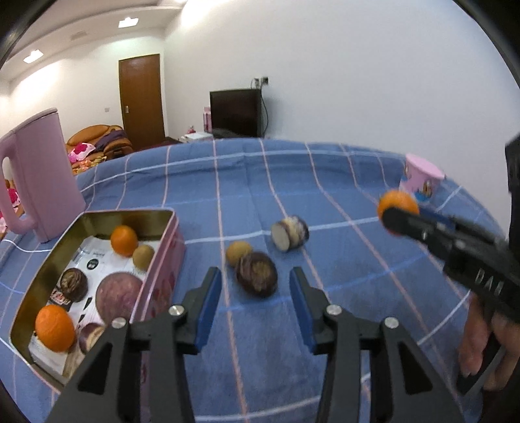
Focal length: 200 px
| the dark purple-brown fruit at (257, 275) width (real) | 3.4 centimeters |
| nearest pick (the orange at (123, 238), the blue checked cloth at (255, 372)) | The blue checked cloth |
